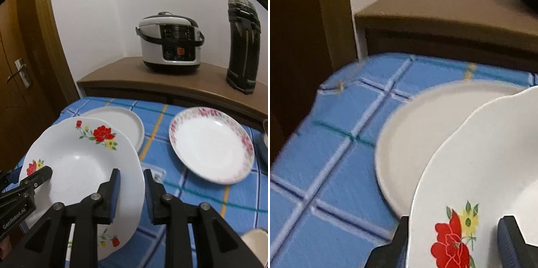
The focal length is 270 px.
How far from the camera would you say the blue checked tablecloth seen at (297,203) is (cm)? Format: JSON

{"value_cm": 20.4}

Find which of the plain grey plate seen at (417,136) and the surface at (510,242) lies farther from the camera. Format: JSON

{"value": "plain grey plate seen at (417,136)"}

The blue checked tablecloth seen at (297,203) to the surface at (375,184), how far (cm)? Format: JSON

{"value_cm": 6.7}

Depth estimate for the surface at (293,19), please. (in cm) Format: JSON

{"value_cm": 36.8}

